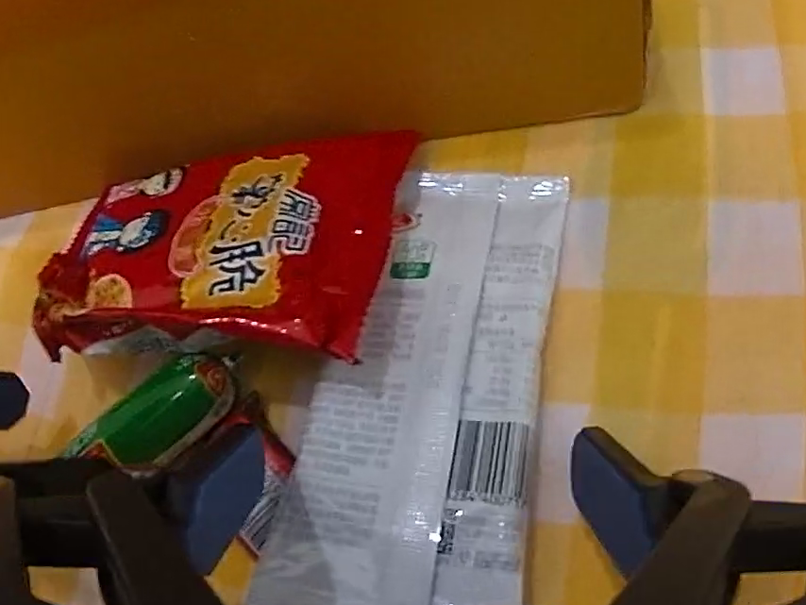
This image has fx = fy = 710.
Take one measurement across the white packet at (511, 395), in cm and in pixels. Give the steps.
Actual size ≈ 1.8 cm
Edge pixels: (463, 390), (538, 399)
Apparent size = √((538 − 463)² + (399 − 390)²) = 76 px
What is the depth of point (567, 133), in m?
0.216
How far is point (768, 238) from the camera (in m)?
0.182
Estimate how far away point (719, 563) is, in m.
0.070
